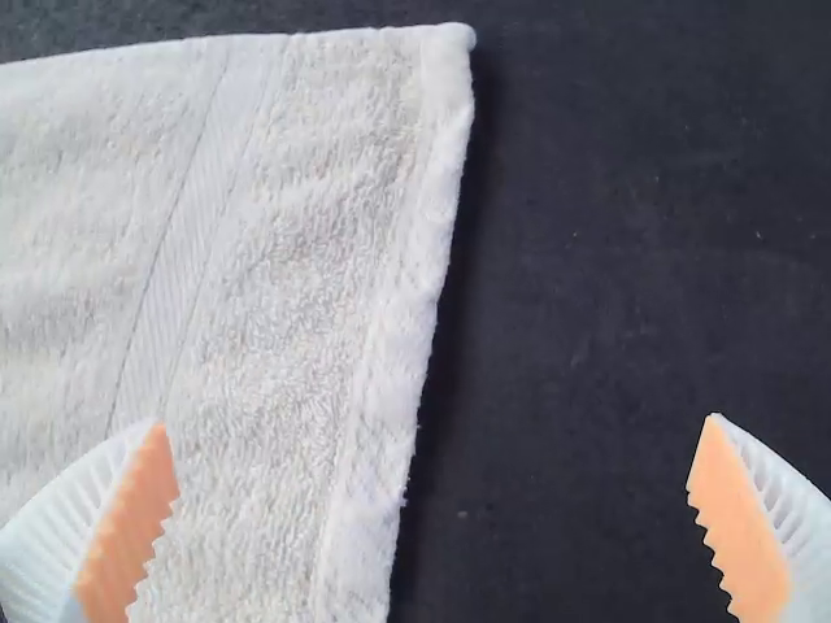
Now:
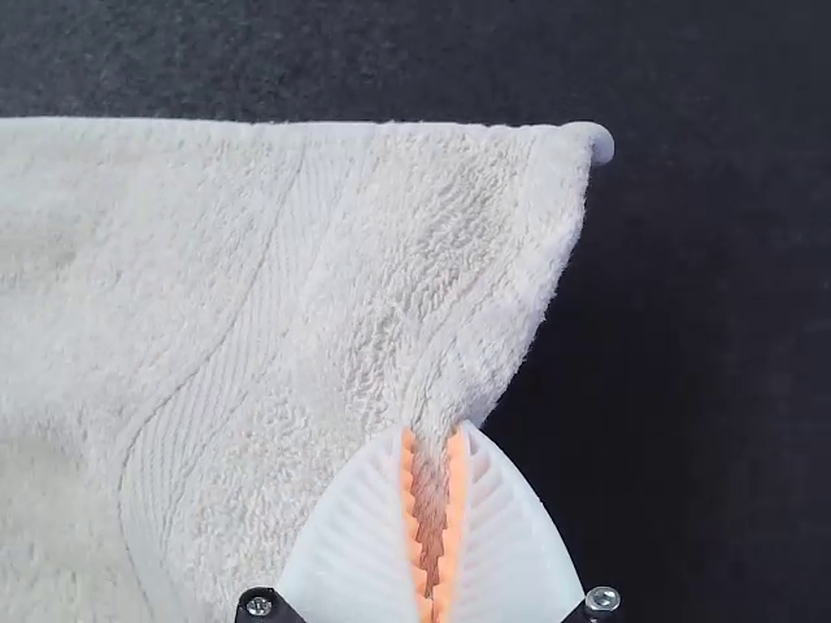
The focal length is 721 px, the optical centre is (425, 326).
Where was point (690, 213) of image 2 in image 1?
[550, 82]
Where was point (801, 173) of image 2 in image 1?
[664, 41]
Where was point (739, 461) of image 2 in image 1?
[618, 294]
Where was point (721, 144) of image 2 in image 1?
[580, 23]
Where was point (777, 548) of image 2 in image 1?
[672, 379]
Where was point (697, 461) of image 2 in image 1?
[574, 296]
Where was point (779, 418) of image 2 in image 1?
[657, 253]
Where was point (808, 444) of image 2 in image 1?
[691, 277]
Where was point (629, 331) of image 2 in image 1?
[494, 185]
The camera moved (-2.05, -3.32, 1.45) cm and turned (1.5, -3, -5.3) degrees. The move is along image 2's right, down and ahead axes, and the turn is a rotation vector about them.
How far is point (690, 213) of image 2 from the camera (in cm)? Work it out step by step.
Match in image 1: (550, 82)
Lens distortion: too large to triangulate
Estimated depth ≈ 19.3 cm
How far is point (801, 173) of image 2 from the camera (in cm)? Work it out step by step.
Match in image 1: (664, 41)
Lens distortion: too large to triangulate
Estimated depth ≈ 19.3 cm
